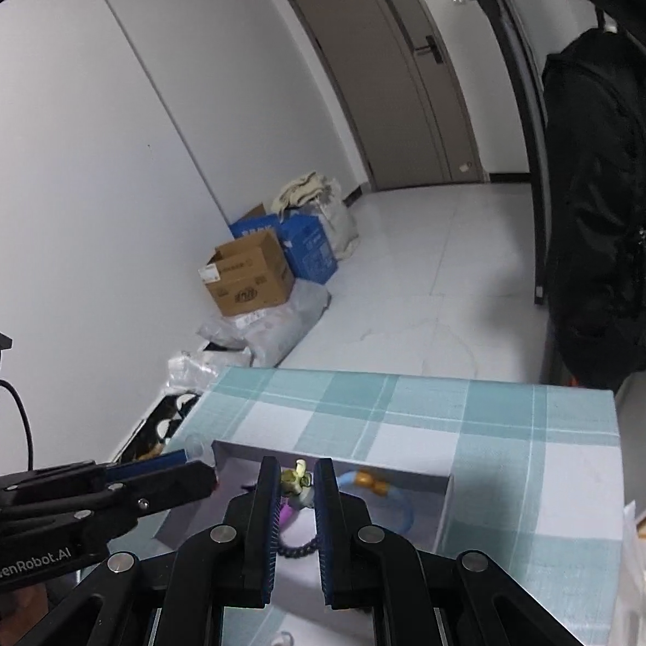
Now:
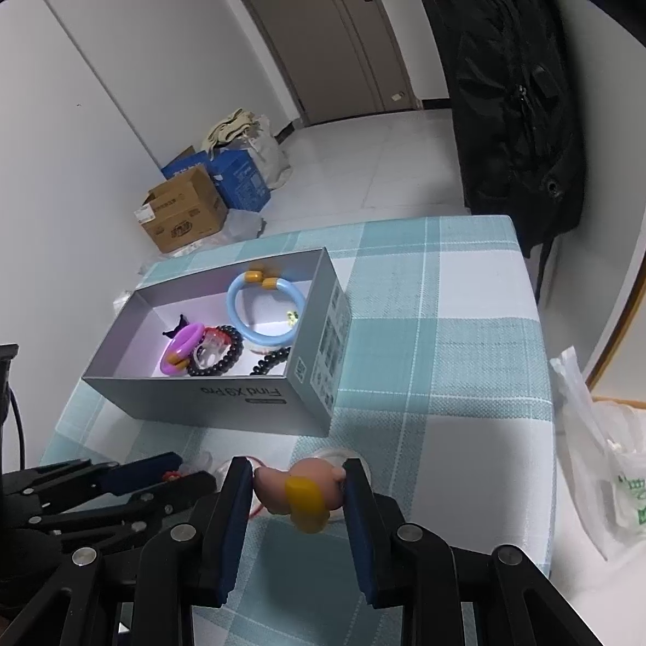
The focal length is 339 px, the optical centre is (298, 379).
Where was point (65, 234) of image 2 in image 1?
[125, 282]
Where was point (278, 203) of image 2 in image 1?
[345, 275]
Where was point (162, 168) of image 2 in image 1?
[230, 225]
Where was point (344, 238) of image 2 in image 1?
[447, 400]
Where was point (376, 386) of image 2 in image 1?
hidden
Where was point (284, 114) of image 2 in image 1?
[353, 177]
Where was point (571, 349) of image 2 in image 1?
[632, 503]
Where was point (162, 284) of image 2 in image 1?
[247, 446]
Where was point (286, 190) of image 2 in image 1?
[353, 262]
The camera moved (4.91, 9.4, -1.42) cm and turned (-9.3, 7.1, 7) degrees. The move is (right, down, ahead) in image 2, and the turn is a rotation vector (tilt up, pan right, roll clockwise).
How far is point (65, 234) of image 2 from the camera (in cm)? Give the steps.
In image 1: (125, 282)
Lens distortion: too large to triangulate
Estimated depth ≈ 82.9 cm
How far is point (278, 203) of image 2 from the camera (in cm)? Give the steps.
In image 1: (345, 275)
Lens distortion: too large to triangulate
Estimated depth ≈ 131.6 cm
